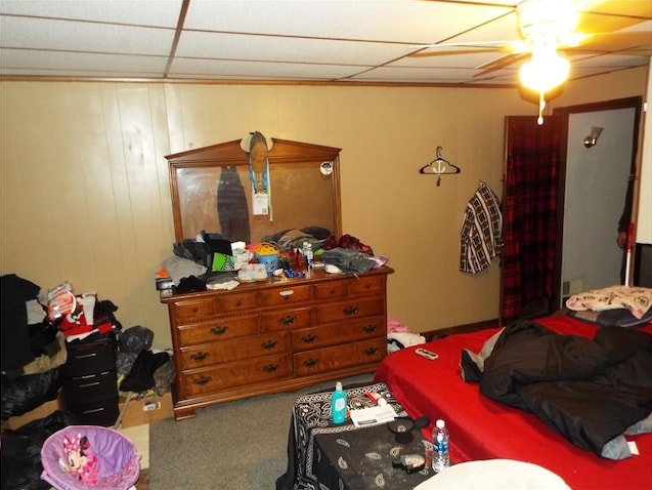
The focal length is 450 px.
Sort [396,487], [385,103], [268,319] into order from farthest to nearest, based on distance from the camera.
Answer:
[385,103]
[268,319]
[396,487]

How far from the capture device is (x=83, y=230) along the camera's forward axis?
3.21 metres

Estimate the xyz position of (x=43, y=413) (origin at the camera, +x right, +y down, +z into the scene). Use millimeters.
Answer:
(-1782, 1062, 2813)

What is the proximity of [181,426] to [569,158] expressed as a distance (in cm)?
423

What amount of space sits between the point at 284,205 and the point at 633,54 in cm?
268

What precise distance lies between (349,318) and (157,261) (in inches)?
60.1

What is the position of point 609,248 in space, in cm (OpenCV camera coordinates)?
(306, 4, 481)

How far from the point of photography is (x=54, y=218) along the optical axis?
3139 mm

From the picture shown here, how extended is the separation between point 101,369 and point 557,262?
13.3ft

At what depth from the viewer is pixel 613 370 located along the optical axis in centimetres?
197

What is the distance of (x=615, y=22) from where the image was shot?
84.1 inches

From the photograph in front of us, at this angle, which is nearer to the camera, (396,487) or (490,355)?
(396,487)

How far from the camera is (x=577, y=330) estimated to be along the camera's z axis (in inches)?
105

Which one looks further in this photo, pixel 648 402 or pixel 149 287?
pixel 149 287

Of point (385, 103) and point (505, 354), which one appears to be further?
point (385, 103)

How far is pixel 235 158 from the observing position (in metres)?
3.42

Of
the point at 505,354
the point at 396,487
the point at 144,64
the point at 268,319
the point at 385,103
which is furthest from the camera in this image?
the point at 385,103

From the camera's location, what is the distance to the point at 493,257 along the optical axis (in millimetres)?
4307

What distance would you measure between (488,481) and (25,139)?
3.33 metres

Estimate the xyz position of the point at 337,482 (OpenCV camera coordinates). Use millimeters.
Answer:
(44, 916, 1722)

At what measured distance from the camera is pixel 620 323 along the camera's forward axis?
2.68 m

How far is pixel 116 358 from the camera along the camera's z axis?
10.1ft

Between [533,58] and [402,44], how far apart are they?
36.5 inches
